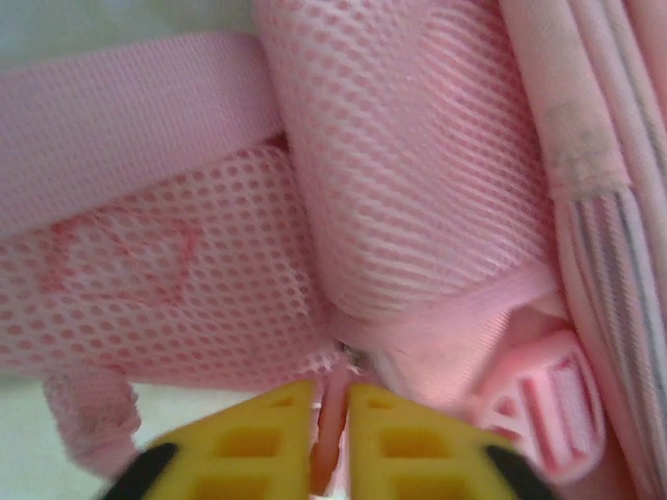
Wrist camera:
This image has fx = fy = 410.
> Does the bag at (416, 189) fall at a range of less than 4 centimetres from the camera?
No.
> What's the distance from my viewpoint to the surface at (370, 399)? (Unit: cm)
8.1 centimetres.
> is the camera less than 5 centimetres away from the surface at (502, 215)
No.
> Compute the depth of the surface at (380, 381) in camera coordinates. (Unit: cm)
10.1 centimetres.
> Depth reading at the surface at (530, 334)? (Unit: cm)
10.6 centimetres.
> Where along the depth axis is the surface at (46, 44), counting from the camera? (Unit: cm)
9.9 centimetres.
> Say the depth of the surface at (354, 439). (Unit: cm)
6.9 centimetres.
